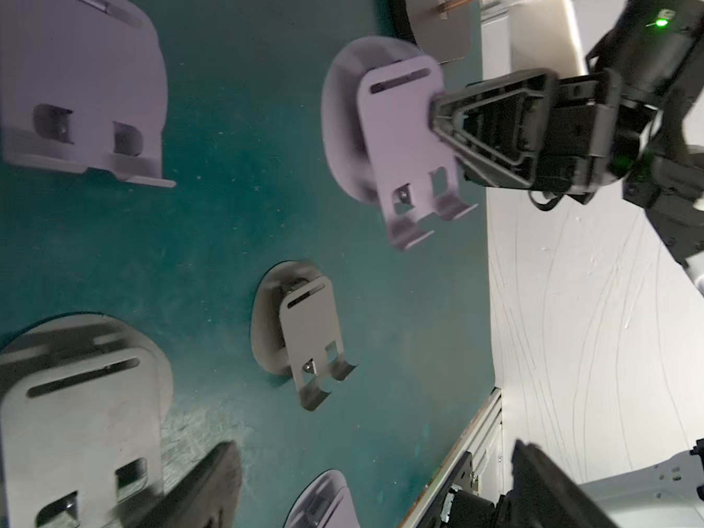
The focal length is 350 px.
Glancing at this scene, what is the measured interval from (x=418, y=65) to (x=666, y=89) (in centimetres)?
18.2

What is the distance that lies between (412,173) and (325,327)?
14.3 centimetres

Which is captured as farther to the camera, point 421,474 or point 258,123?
point 421,474

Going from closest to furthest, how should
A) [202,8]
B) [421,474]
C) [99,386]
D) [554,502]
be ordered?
[554,502]
[99,386]
[202,8]
[421,474]

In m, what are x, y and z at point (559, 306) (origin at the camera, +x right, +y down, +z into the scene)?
(0.404, 0.077, 0.653)

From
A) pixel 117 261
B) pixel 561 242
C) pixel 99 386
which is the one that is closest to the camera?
pixel 99 386

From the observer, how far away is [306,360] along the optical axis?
26.7 centimetres

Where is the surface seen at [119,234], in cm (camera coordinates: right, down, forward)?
(-11.8, -1.4, 19.1)

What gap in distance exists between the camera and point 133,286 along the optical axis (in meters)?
0.196

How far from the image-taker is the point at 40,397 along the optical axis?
0.152m

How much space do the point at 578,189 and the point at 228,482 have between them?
0.214 metres

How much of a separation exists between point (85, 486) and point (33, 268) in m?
0.093

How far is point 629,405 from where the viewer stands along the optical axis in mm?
601

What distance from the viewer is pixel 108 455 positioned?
17.3 centimetres

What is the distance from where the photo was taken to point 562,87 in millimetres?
194

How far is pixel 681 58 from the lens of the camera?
8.34 inches

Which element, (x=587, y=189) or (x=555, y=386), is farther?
(x=555, y=386)

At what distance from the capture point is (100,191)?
0.606 feet

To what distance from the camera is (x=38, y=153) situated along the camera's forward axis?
15.1cm

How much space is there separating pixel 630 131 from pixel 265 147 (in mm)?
263

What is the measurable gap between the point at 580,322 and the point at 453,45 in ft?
1.672

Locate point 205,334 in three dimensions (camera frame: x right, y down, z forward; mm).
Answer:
(-90, 41, 226)
